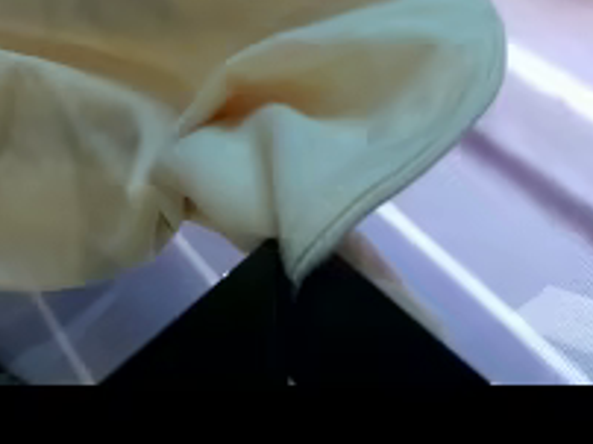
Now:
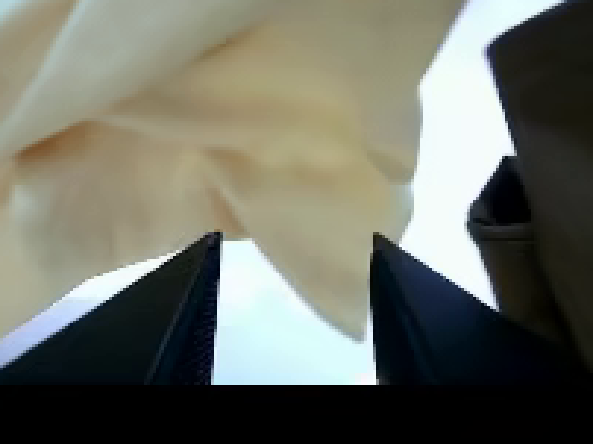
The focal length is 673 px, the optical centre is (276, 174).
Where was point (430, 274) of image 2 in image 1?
on the gripper
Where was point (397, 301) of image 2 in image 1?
on the gripper
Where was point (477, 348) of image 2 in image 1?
on the gripper
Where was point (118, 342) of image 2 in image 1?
on the gripper
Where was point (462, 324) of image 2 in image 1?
on the gripper
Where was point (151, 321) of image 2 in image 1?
on the gripper
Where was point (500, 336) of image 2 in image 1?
on the gripper
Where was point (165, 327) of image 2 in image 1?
on the gripper
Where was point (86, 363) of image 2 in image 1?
on the gripper
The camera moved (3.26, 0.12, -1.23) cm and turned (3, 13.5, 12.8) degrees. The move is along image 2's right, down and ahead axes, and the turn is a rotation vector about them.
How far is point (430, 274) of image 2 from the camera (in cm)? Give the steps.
Match in image 1: it moves with the camera, so can't triangulate
Estimated depth ≈ 13.9 cm
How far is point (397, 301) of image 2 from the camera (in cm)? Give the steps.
Match in image 1: it moves with the camera, so can't triangulate
Estimated depth ≈ 13.5 cm
